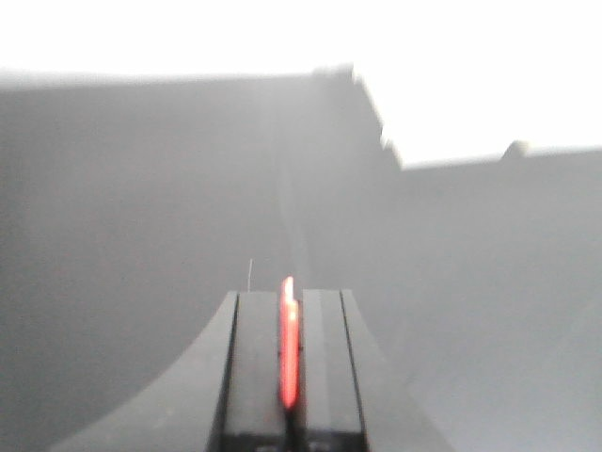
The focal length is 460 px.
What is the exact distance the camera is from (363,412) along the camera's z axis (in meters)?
0.075

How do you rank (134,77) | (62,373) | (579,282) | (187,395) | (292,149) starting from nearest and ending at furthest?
1. (187,395)
2. (62,373)
3. (579,282)
4. (292,149)
5. (134,77)

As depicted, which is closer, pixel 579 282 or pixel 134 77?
pixel 579 282

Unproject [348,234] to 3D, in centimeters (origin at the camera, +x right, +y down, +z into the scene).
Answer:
(6.1, 3.0, 49.6)

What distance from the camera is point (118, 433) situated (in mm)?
68

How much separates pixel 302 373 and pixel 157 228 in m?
0.432

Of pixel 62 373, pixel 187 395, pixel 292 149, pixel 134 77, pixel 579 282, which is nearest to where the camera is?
pixel 187 395

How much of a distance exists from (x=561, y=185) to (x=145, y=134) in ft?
1.688

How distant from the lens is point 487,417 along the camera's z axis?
37.6cm

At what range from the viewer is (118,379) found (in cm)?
38.4

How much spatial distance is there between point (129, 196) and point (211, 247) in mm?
120

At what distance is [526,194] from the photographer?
1.800ft

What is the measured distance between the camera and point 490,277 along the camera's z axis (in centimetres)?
46.7

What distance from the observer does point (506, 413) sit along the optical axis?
37.8 cm

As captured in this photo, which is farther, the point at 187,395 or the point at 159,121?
the point at 159,121

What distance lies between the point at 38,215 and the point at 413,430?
514 mm

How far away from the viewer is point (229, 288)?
1.464 feet

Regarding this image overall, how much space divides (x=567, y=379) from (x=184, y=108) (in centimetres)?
52.8

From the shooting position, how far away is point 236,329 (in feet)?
0.324

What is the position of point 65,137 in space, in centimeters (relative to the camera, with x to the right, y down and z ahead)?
(-28.2, -8.7, 58.5)

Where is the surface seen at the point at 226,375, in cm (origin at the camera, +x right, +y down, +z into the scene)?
(-1.2, 3.1, 8.5)

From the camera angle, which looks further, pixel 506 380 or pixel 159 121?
pixel 159 121

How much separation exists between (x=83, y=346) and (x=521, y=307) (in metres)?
0.400
